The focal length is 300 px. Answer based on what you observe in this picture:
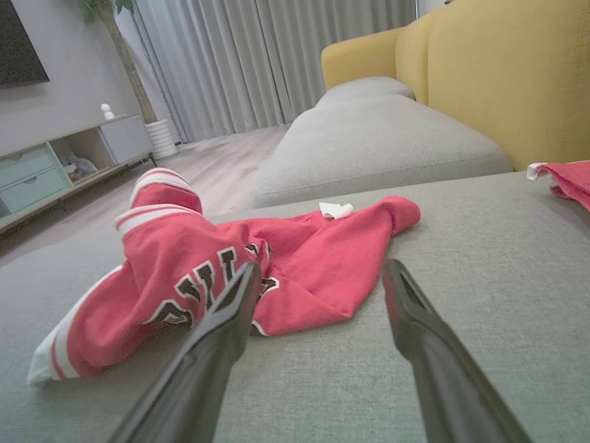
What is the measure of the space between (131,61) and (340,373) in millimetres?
3761

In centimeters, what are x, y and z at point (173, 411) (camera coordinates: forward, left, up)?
(6.8, 2.8, -4.4)

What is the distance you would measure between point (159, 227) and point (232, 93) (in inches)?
153.83

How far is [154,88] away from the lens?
383.4 cm

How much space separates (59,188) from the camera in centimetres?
215.9

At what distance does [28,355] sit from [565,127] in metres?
0.785

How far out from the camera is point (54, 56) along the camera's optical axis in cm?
265.3

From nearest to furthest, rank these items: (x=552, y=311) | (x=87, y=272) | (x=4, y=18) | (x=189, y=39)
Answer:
1. (x=552, y=311)
2. (x=87, y=272)
3. (x=4, y=18)
4. (x=189, y=39)

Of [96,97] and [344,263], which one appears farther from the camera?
[96,97]

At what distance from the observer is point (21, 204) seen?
1.926 meters

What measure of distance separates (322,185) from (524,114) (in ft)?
1.370

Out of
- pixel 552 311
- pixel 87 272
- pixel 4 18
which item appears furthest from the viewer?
pixel 4 18

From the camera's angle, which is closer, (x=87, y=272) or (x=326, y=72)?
(x=87, y=272)

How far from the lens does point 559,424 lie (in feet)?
0.428

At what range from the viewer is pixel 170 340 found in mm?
246

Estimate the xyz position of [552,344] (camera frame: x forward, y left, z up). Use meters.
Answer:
(0.164, -0.157, -0.074)

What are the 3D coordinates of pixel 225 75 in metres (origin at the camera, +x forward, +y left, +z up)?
(3.696, 0.791, 1.674)

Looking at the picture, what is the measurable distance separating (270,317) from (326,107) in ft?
4.335

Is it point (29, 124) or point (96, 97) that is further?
point (96, 97)

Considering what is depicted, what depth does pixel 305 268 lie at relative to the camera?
251 mm

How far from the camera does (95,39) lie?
3084 mm

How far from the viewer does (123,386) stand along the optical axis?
0.730ft

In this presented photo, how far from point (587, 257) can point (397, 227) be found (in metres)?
0.152
